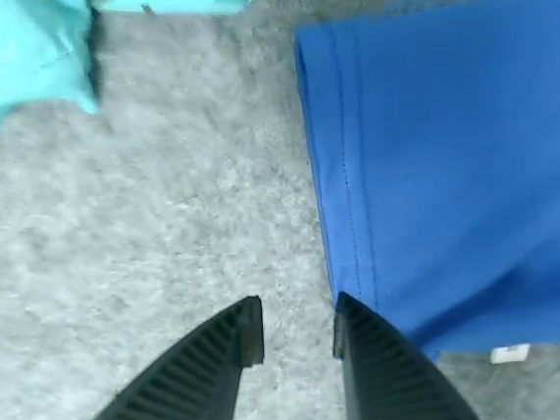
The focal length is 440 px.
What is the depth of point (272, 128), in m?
0.172
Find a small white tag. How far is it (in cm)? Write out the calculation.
Location: (510, 353)
Endpoints: (491, 356), (529, 352)
Size in the image = √((529 - 491)² + (356 - 352)²) = 38 px
True size ≈ 1.7 cm
Depth = focal length · true size / size in the image = 440 · 1.7 / 38 = 19.7 cm
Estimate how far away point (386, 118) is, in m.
0.162
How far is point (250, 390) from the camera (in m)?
0.216
